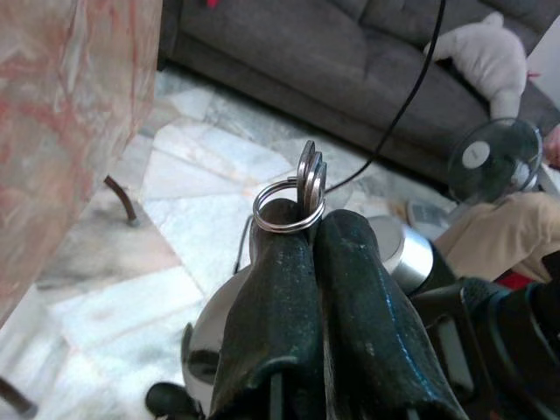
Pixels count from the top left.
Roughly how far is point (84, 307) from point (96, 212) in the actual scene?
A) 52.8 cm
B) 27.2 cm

B) 27.2 cm

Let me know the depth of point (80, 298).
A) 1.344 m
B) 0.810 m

B) 0.810 m

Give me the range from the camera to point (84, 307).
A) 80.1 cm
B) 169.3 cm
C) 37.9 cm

A) 80.1 cm

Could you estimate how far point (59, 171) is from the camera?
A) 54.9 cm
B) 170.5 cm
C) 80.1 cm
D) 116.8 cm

A) 54.9 cm

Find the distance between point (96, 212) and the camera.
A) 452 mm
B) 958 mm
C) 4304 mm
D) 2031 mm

B) 958 mm

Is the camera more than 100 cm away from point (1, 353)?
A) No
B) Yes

A) No

